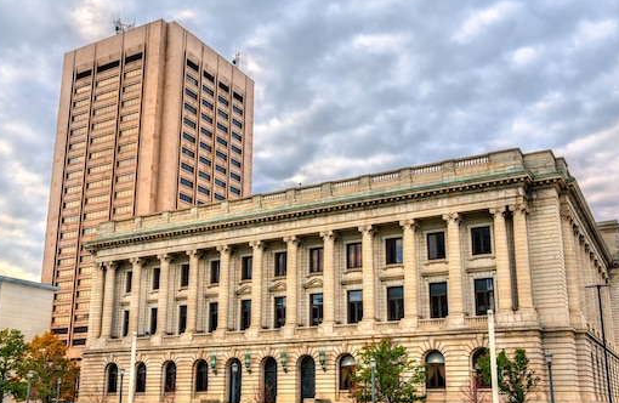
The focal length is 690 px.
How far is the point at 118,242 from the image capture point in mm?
74057

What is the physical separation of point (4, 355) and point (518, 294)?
178 feet

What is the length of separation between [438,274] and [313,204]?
13.0 meters

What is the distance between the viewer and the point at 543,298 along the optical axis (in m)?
52.1

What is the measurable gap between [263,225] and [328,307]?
34.8ft

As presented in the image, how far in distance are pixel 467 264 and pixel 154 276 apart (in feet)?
111

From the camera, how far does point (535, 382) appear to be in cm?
4864

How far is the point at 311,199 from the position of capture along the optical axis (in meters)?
63.9

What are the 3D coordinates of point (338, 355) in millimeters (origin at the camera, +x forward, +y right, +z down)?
(57840, 2386, 12850)

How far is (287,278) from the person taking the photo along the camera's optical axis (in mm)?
63115

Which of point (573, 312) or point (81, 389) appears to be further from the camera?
point (81, 389)

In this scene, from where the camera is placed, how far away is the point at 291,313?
6158 centimetres

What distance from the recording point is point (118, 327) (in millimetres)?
73186

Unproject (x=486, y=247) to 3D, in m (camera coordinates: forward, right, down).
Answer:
(55.12, 14.10, 3.64)

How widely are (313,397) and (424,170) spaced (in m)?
21.5

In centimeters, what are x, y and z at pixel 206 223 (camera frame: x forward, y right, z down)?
(6801, -1001, 220)

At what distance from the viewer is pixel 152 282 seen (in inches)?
2848

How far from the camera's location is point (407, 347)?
54.7 metres

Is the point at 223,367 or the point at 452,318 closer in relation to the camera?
the point at 452,318

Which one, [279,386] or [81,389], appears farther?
[81,389]

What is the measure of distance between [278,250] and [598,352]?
1187 inches
